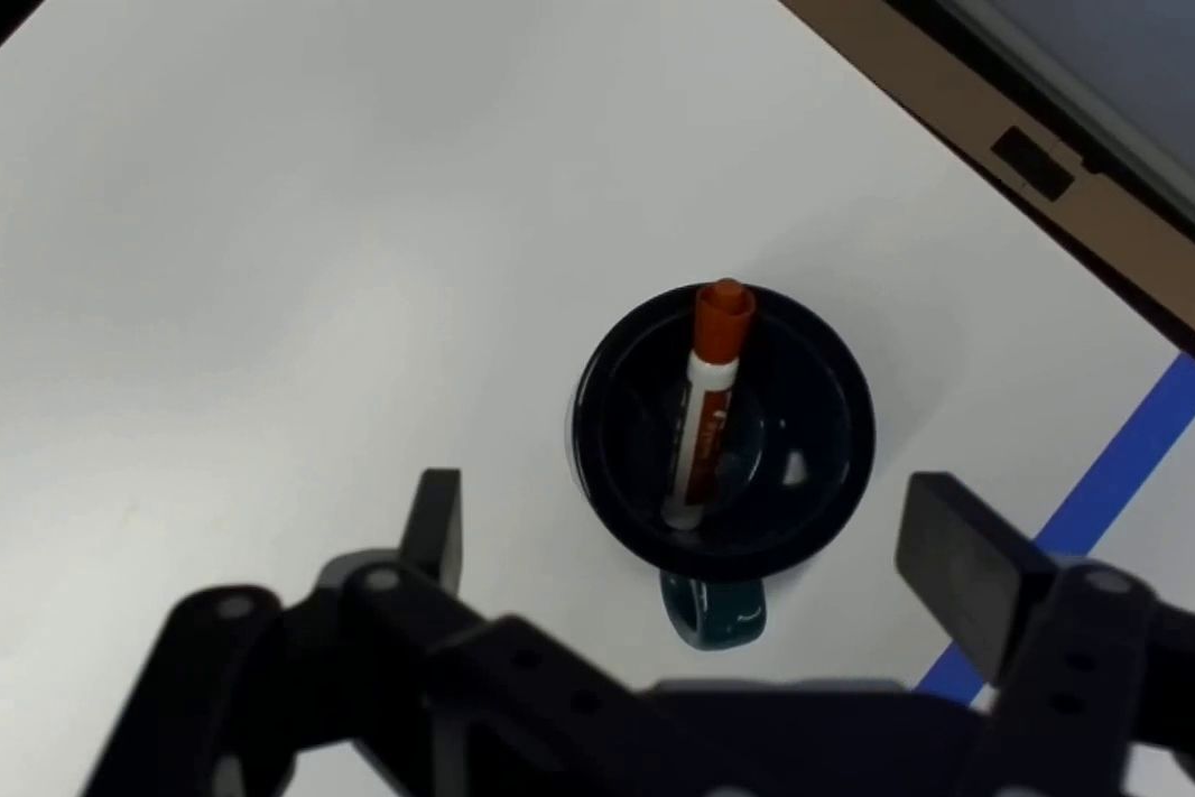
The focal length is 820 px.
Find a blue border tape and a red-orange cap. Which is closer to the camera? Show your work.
Blue border tape: at (1172, 405), depth ≈ 38.0 cm
Red-orange cap: at (723, 300), depth ≈ 26.3 cm
Depths: 26.3 < 38.0
Answer: red-orange cap
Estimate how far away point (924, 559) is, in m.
0.150
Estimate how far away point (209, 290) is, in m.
0.366
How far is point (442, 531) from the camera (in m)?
0.131
